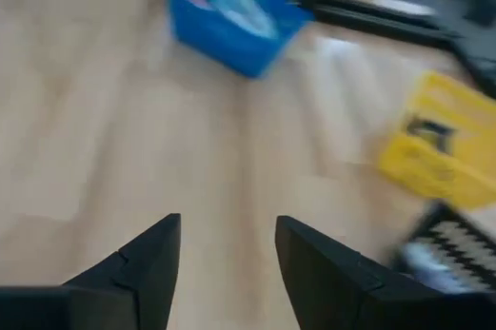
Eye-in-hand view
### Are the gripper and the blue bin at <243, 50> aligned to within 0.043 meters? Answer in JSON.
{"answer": false}

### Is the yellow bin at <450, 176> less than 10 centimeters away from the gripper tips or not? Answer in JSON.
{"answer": false}

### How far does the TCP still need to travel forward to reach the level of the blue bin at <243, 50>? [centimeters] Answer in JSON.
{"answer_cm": 28.0}

